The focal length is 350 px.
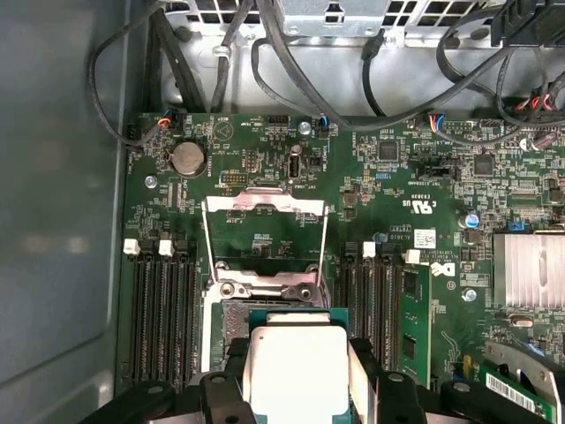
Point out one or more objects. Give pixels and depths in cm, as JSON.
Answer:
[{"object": "cpu cover", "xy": [266, 199], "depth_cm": 20.9}]

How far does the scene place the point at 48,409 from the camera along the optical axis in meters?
0.158

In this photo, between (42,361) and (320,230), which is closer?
(42,361)

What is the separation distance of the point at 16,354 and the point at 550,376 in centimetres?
21.4

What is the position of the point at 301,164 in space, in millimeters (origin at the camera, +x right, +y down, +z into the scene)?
(13, -31, 210)

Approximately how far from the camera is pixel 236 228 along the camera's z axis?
8.42 inches

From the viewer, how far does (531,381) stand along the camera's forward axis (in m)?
0.150

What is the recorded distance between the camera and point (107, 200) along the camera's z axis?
202 millimetres

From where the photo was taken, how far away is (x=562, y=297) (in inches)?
7.75

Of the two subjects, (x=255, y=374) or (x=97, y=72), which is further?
(x=97, y=72)

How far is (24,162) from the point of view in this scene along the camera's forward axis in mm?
137

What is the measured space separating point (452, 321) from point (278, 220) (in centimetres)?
12.0

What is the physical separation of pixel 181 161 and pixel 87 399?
0.142 metres

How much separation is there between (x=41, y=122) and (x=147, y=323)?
0.125m

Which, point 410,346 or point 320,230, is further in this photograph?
point 320,230

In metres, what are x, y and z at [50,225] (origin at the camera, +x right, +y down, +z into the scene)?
(-0.102, 0.004, 0.155)

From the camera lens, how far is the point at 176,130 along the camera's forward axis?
0.718ft

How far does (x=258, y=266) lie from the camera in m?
0.212
